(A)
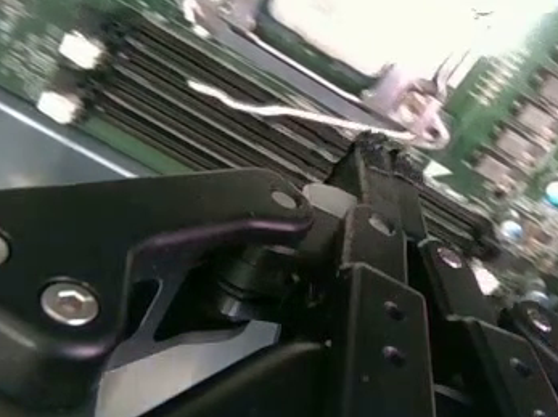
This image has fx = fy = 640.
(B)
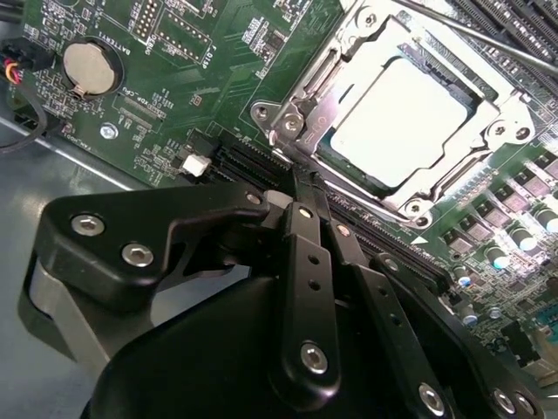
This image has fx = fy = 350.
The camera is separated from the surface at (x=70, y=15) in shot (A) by 0.203 m.
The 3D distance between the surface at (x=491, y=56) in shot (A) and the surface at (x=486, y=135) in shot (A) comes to 0.026 m.
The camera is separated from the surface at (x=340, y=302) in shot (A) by 0.093 m.
